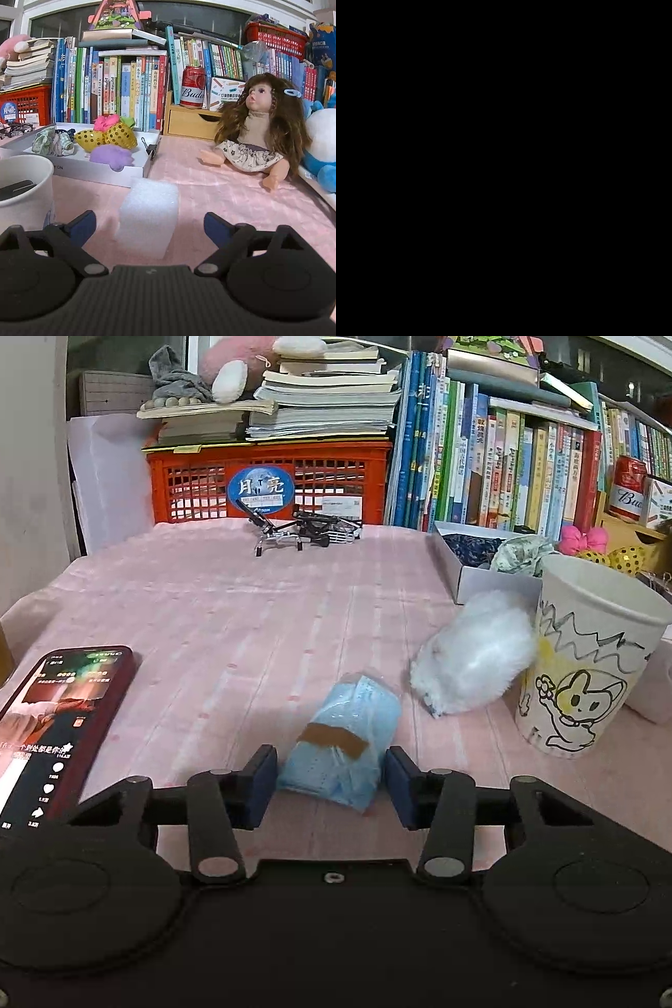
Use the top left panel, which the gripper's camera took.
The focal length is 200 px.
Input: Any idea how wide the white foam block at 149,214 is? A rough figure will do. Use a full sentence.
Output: The real width of the white foam block at 149,214 is roughly 5cm.
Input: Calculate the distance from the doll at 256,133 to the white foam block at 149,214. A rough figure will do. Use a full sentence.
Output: In the real scene, the doll at 256,133 and the white foam block at 149,214 are separated by 31cm, point to point.
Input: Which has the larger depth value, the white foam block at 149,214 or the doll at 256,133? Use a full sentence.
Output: Of the white foam block at 149,214 and the doll at 256,133, the more remote from the camera is the doll.
